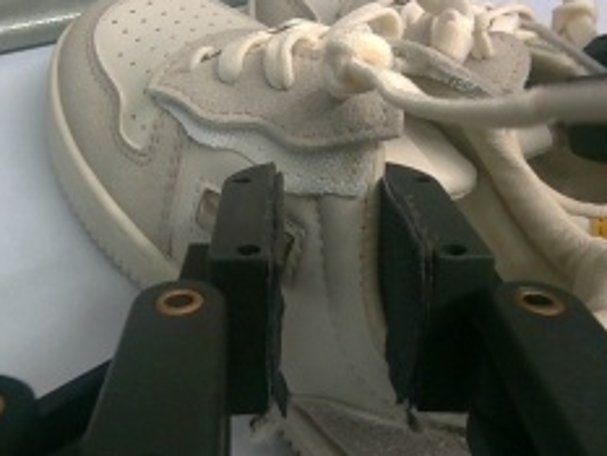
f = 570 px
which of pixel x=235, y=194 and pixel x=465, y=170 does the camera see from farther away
Pixel x=465, y=170

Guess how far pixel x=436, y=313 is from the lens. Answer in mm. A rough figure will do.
Approx. 77 mm

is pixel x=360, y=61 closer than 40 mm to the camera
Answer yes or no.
No

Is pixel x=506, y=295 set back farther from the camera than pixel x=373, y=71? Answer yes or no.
No

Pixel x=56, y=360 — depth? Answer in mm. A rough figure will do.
Approx. 124 mm

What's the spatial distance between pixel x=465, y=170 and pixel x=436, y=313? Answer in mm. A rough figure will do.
Approx. 48 mm

